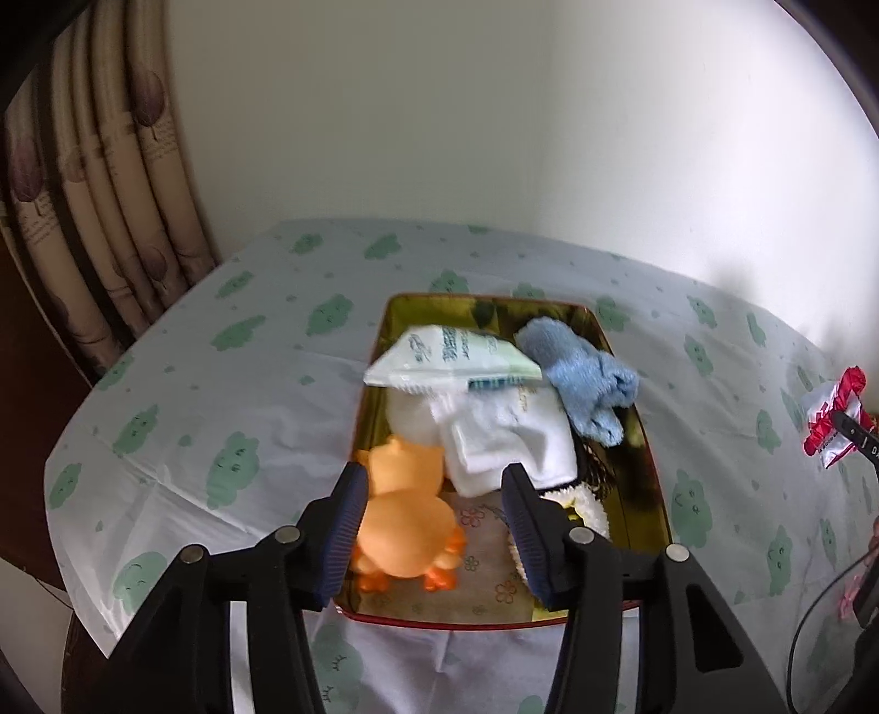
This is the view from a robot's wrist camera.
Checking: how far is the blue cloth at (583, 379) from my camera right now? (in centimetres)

about 19.0 centimetres

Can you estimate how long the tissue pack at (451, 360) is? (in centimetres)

about 8.8 centimetres

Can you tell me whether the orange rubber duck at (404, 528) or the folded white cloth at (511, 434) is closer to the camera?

the orange rubber duck

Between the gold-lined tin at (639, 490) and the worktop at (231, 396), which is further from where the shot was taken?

the worktop

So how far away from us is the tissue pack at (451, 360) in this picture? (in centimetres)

about 19.0 centimetres

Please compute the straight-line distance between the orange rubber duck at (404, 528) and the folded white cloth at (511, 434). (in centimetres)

about 8.1 centimetres

